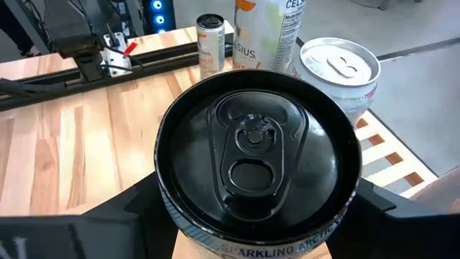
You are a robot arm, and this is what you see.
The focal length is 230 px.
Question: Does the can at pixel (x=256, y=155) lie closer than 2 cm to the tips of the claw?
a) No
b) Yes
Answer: a

